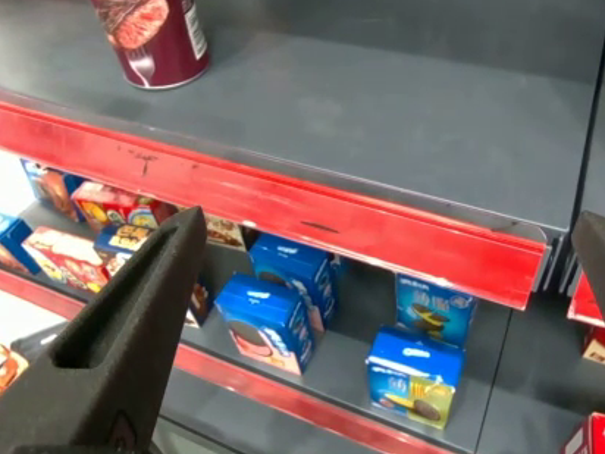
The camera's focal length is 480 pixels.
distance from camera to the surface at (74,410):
70 mm
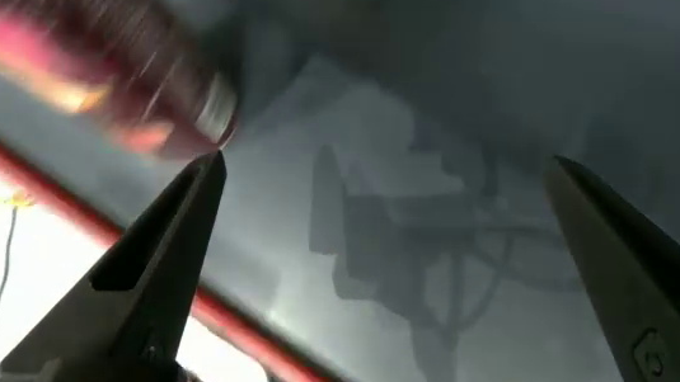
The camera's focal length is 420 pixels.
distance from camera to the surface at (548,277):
218 mm
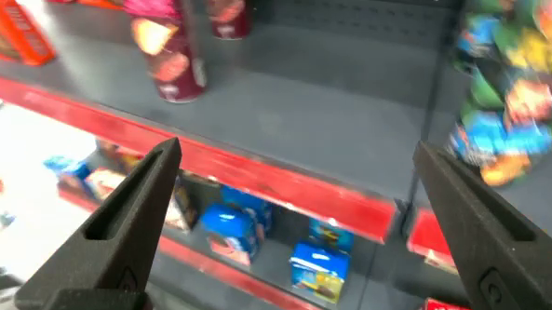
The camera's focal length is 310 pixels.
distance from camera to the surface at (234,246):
576 mm
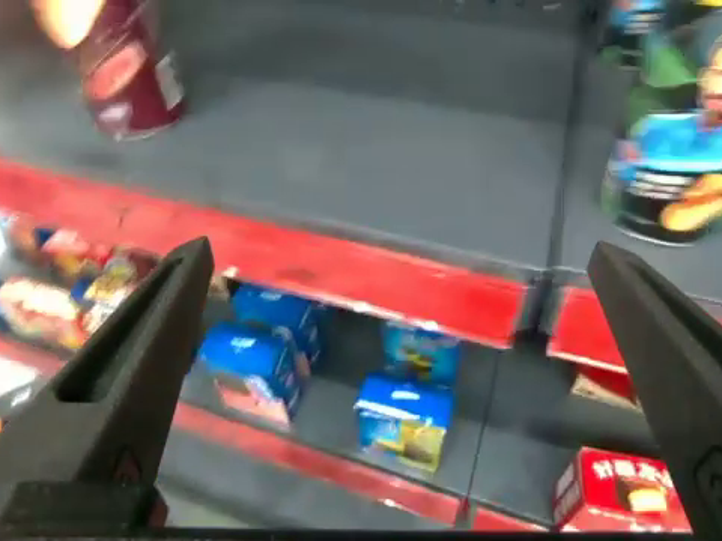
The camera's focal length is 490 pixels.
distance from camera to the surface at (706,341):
88 mm
